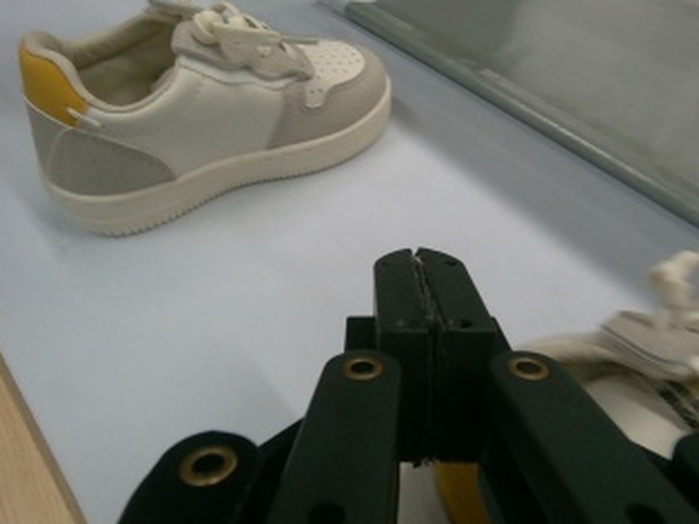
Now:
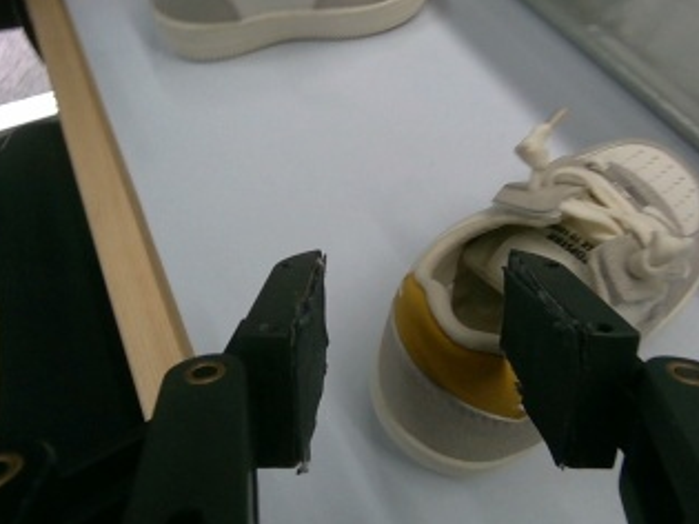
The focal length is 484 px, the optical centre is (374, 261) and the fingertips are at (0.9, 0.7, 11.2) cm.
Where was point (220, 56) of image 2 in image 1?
[150, 224]
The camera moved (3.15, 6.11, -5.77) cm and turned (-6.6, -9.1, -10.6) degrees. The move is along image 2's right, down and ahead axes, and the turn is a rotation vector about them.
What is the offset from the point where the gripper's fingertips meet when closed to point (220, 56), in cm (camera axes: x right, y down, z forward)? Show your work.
Match in image 1: (150, 224)
Lens distortion: small
With the camera's turn undone = (150, 224) rotated by (6.6, 9.1, 10.6) degrees = (249, 139)
Parallax in y = 139 - 56 = 83 px
Pixels from centre = 139 - 261 = -122 px
Depth = (focal length * move down - pixels from centre * move ahead) / parallax = (484 * 6.11 - (-122) * (-5.77)) / 83 = (2957.24 - 703.94) / 83 = 2253.3 / 83 = 27.1 cm
Right of the camera = (x - centre x) * depth / focal length = (220 - 374) * 27.1 / 484 = -8.6 cm
Down from the camera = (y - centre y) * depth / focal length = (56 - 261) * 27.1 / 484 = -11.5 cm
Offset = (right, down, depth) - fingertips = (-8.6, -11.5, 27.1) - (0.9, 0.7, 11.2) = (-9.5, -12.2, 15.9) cm
Would the fingertips close on that exact spot? no
